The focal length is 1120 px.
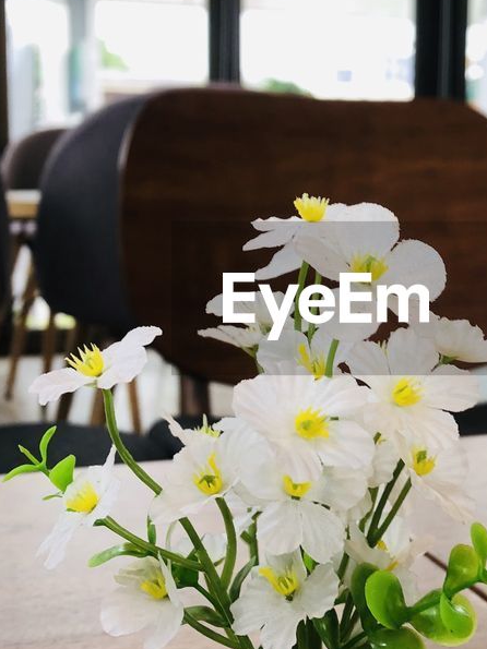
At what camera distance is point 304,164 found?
1.70 metres

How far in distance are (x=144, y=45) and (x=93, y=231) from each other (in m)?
3.06

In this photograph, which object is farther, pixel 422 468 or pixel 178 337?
pixel 178 337

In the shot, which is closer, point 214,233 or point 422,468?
point 422,468

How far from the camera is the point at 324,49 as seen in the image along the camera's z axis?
17.3 ft

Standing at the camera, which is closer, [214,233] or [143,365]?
[143,365]

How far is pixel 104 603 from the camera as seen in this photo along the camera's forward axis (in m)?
0.34

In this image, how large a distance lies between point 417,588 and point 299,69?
5.08m

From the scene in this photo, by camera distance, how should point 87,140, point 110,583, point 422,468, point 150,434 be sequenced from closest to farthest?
point 422,468, point 110,583, point 150,434, point 87,140

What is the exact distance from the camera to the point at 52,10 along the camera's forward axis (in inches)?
198

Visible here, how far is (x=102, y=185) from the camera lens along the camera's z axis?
2.26 metres

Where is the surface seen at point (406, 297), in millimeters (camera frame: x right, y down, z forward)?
(47, -8, 321)

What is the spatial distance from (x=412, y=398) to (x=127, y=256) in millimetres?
1294

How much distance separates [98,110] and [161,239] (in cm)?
80

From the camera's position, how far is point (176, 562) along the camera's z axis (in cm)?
33

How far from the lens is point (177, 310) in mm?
1627

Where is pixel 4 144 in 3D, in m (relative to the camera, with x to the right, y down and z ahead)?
(-1.02, -0.77, 4.88)

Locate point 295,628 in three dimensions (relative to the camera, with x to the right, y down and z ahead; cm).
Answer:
(1, 8, 31)

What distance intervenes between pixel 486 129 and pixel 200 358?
61 centimetres

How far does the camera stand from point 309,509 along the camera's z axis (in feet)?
1.00

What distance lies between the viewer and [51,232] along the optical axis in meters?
2.44

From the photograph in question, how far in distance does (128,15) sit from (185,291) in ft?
12.7

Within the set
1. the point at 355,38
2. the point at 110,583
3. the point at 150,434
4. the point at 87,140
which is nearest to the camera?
the point at 110,583
